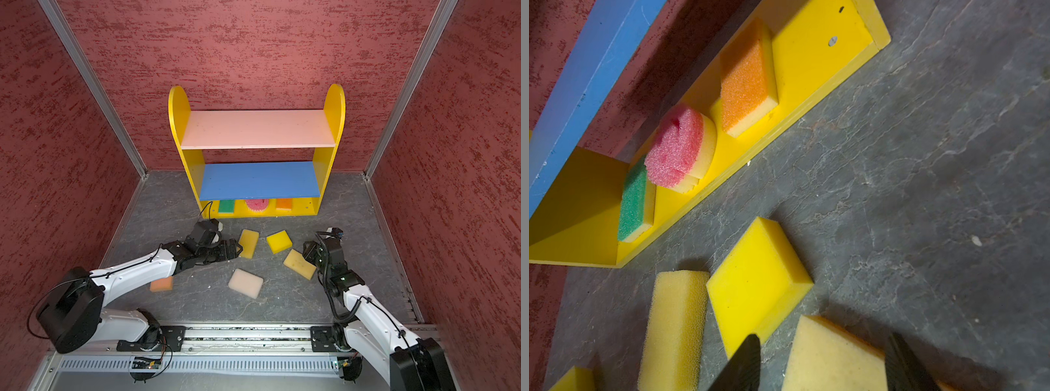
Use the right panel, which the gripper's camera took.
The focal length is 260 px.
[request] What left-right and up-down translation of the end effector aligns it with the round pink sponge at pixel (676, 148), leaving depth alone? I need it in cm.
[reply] Left 16.0 centimetres, then up 0.8 centimetres.
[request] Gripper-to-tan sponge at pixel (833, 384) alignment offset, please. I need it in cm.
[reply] Right 1.1 centimetres, then down 7.0 centimetres.
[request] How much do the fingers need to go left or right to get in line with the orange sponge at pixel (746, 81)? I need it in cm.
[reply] Left 7.2 centimetres.
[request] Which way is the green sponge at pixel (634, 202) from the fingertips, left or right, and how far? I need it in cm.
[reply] Left 26.5 centimetres.
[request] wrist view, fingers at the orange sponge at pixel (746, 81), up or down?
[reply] Up.
